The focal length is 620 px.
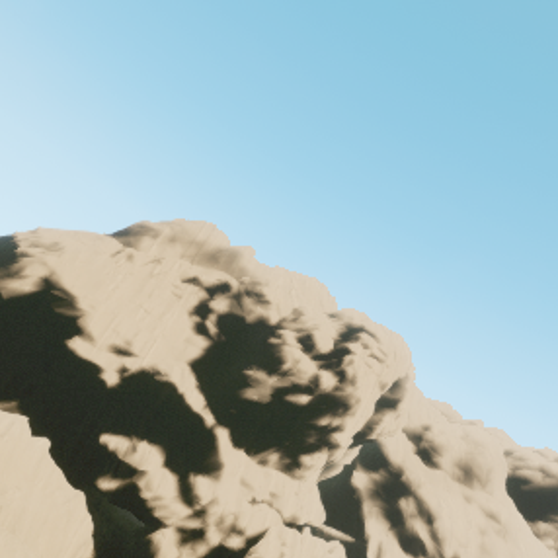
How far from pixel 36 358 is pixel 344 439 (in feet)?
89.1

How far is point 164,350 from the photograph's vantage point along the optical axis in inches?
2317

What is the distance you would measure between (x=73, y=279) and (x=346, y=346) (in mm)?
25243

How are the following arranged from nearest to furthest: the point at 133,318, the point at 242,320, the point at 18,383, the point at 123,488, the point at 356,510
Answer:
the point at 123,488 → the point at 18,383 → the point at 133,318 → the point at 242,320 → the point at 356,510

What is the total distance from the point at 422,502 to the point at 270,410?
89.9 ft

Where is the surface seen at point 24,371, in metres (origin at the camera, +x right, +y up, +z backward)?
(-20.44, -7.60, -54.75)

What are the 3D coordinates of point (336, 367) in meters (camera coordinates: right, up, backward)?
(5.75, -8.41, -58.91)

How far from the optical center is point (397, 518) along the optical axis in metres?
71.1

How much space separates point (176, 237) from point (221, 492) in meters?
29.5

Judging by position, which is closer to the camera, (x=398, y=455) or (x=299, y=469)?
(x=299, y=469)

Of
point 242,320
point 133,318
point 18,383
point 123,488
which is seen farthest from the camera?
point 242,320

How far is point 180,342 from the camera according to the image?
60.8 metres

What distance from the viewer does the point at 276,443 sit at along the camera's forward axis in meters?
56.1

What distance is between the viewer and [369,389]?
5816cm

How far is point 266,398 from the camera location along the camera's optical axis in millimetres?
55796

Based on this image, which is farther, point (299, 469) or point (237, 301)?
point (237, 301)

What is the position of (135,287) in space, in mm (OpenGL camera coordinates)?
(-13005, -832, -60889)

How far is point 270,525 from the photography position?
5106 centimetres

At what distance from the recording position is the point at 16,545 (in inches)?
1350

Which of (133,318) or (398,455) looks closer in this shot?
(133,318)

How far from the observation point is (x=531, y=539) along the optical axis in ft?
233

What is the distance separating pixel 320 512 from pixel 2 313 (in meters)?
31.5

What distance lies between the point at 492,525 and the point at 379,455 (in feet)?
52.0
